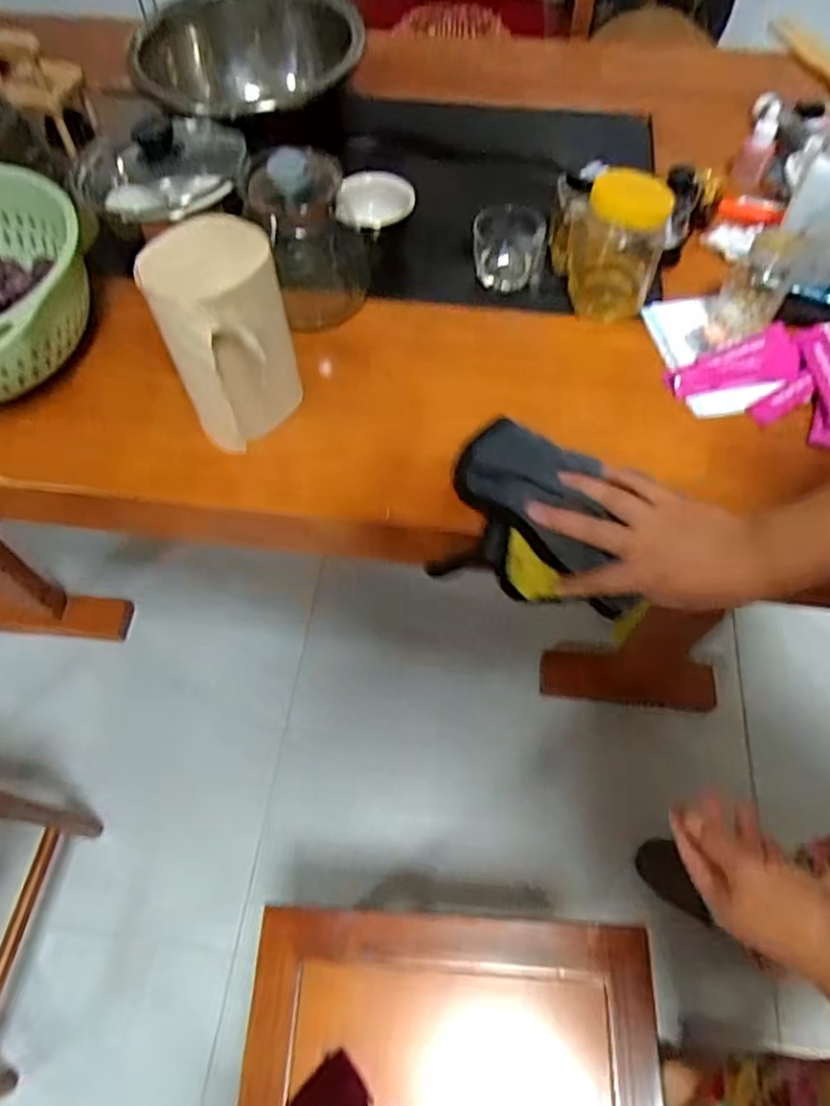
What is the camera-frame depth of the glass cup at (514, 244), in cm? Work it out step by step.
Edge pixels: (508, 204), (508, 296)
Physical size parallel to the image plane ≈ 9.2 cm
Size in the image = 296 - 204 = 92 px
Focal length ≈ 680 px
Depth = focal length * physical size / size in the image = 680 * 9.2 / 92 = 68.0 cm
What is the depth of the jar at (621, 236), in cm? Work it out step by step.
Edge pixels: (636, 169), (597, 321)
Physical size parallel to the image plane ≈ 14.6 cm
Size in the image = sqrt((636 - 597)^2 + (321 - 169)^2) = 157 px
Depth = focal length * physical size / size in the image = 680 * 14.6 / 157 = 63.2 cm
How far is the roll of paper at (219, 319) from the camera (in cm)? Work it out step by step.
Edge pixels: (183, 221), (278, 427)
Physical size parallel to the image plane ≈ 18.0 cm
Size in the image = sqrt((278 - 183)^2 + (427 - 221)^2) = 227 px
Depth = focal length * physical size / size in the image = 680 * 18.0 / 227 = 53.9 cm
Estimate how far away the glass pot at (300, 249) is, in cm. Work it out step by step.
Edge pixels: (274, 148), (335, 327)
Physical size parallel to the image plane ≈ 17.2 cm
Size in the image = sqrt((335 - 274)^2 + (327 - 148)^2) = 189 px
Depth = focal length * physical size / size in the image = 680 * 17.2 / 189 = 61.9 cm
